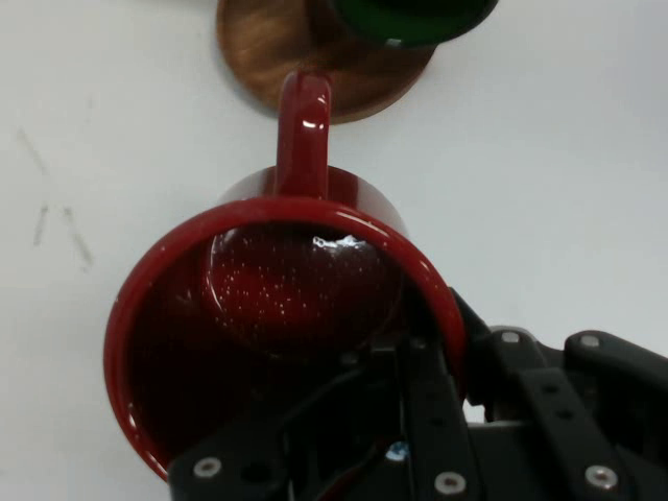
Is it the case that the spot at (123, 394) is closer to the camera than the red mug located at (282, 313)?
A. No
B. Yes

B. Yes

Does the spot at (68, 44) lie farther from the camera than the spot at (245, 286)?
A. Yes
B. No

A. Yes

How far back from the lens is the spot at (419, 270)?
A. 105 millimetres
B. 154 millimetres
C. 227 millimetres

B. 154 millimetres

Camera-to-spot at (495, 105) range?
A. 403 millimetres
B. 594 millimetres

A. 403 millimetres

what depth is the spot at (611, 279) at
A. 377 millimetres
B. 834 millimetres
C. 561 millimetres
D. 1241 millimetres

A. 377 millimetres

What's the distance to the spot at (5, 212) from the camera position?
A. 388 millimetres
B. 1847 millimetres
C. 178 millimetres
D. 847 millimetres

A. 388 millimetres

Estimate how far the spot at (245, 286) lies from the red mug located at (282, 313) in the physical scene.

16 millimetres

